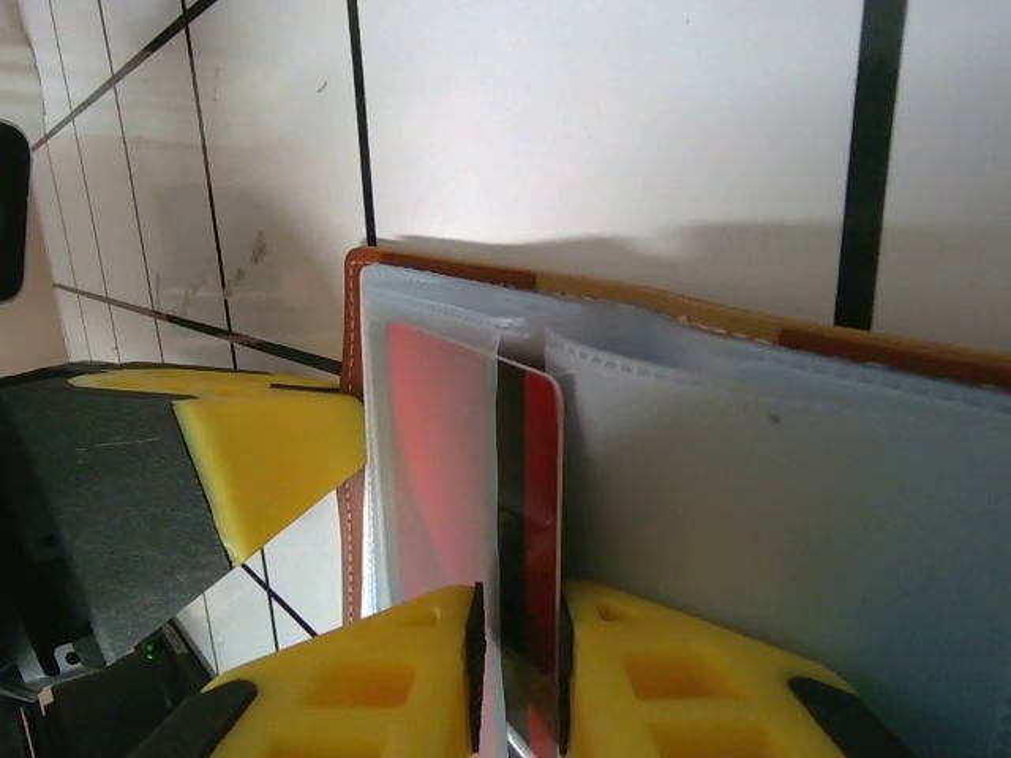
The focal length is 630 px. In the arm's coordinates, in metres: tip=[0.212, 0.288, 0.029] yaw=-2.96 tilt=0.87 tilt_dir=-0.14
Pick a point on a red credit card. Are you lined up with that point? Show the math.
Red credit card: at (542, 474)
Where the gripper would land if lowered straight down: (518, 615)
Error right in the picture ≈ 0.004 m
Error up in the picture ≈ 0.024 m
Picture right, in the arm's axes = (cos(yaw), sin(yaw)) = (cos(-2.96), sin(-2.96)) = (-0.984, -0.181)
Picture up, in the arm's axes = (-sin(yaw), cos(yaw)) = (0.181, -0.984)
Move = error right × picture right + error up × picture up = 0.004 × (-0.984, -0.181) + 0.024 × (0.181, -0.984) = (0.000, -0.024) m
Target = tip + move = (0.212, 0.288) + (0.000, -0.024) = (0.212, 0.264) m
Length of the move = √(0.000² + (-0.024)²) = 0.024 m
Lined up (within 0.02 m)? 0.024 ≥ 0.02, so no
